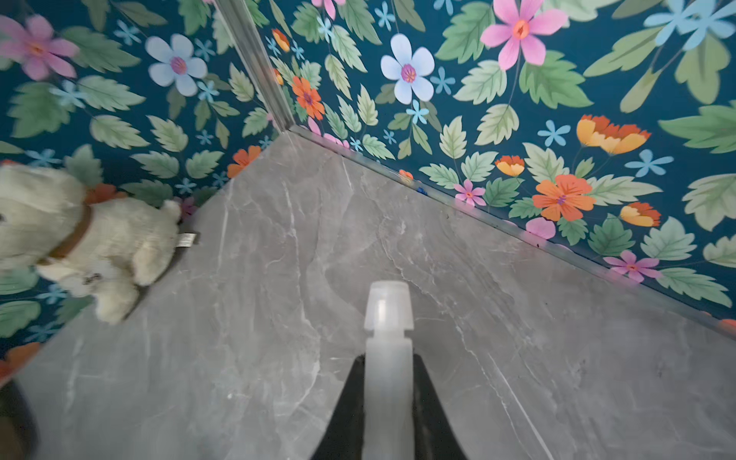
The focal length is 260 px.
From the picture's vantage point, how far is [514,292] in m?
0.373

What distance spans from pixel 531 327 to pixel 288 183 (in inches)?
18.69

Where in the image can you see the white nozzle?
(388, 315)

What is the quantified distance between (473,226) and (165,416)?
0.501 metres

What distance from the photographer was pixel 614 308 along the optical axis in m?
0.351

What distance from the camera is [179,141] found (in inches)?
19.30

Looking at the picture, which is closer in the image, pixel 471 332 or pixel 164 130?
pixel 471 332

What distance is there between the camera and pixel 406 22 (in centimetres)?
31.3

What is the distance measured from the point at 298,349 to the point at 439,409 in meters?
0.338

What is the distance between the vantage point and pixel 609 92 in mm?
249

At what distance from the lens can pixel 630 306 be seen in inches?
13.76

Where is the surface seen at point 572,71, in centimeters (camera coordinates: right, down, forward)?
(18.9, -14.0, 25.3)

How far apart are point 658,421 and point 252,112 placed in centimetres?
79.9

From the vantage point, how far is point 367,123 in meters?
0.473

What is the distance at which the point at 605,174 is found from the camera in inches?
11.84

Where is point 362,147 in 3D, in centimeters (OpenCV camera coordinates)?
(-3.6, -14.8, 53.2)

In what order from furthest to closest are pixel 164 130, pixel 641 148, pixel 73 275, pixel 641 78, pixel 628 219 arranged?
1. pixel 164 130
2. pixel 73 275
3. pixel 628 219
4. pixel 641 148
5. pixel 641 78

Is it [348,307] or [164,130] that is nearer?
[348,307]
